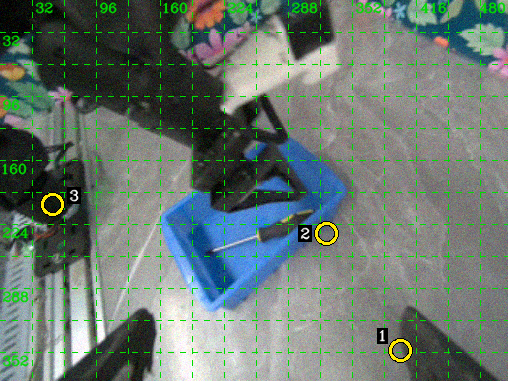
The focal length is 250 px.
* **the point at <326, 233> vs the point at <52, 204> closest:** The point at <326, 233>.
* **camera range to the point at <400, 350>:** 24.5 centimetres.
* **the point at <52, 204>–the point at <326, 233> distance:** 39.4 centimetres.
